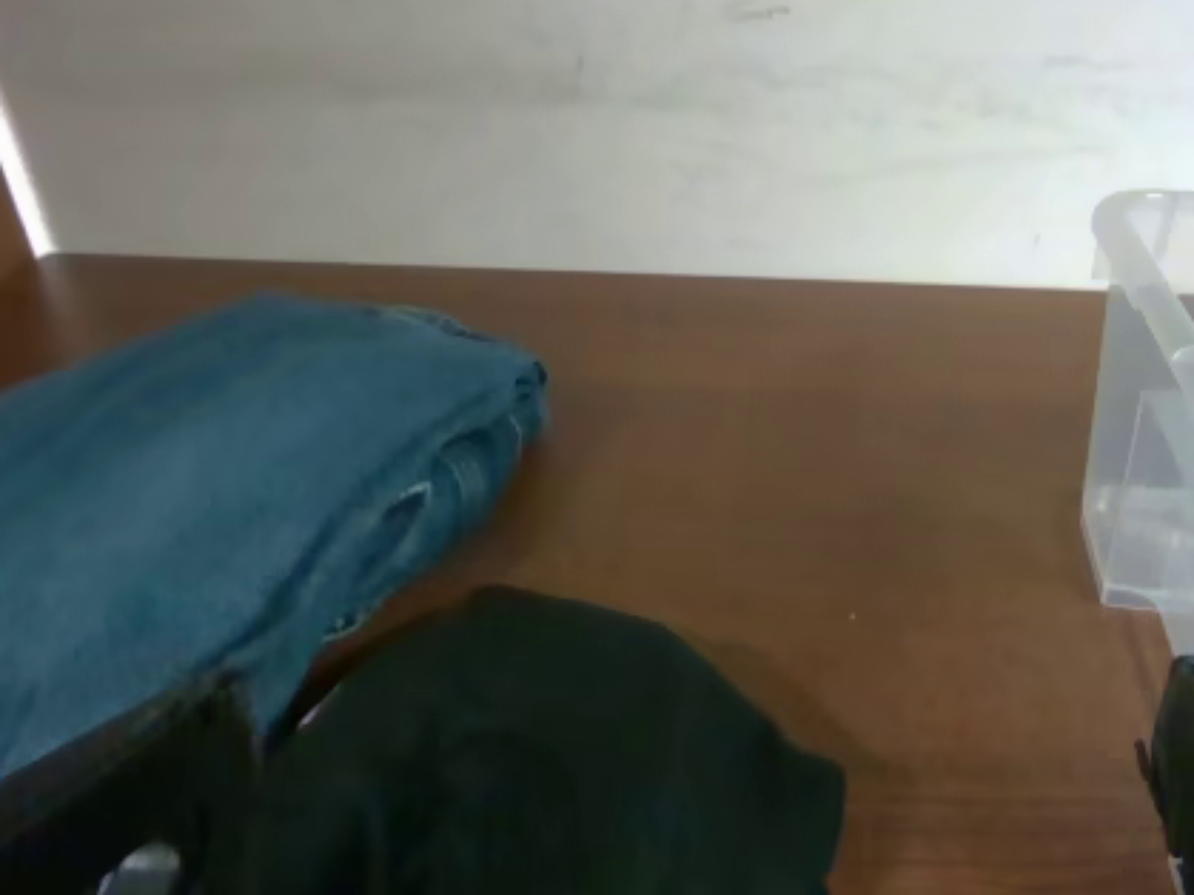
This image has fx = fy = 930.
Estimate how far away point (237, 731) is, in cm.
9.1
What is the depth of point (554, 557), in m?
0.379
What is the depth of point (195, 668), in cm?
25.8
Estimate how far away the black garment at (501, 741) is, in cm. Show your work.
Actual size: about 13.2 cm
Edge pixels: (289, 741), (785, 741)
Size in the image = 785 - 289 = 496 px
Depth = focal length * actual size / size in the image = 930 * 13.2 / 496 = 24.8 cm
